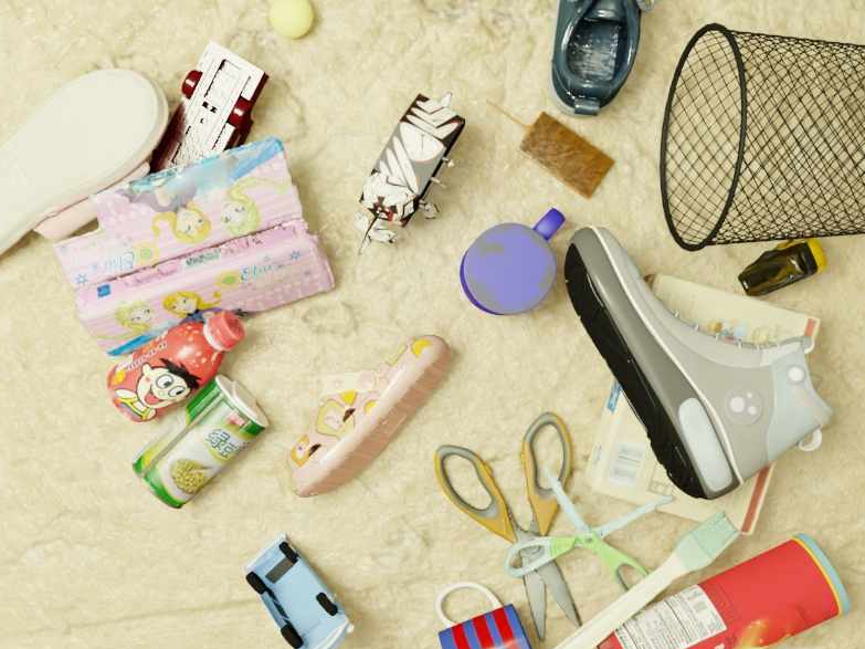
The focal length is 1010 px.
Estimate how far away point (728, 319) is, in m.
0.905
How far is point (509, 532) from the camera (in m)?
0.964
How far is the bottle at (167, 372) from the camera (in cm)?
93.5
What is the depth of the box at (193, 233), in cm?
91.2
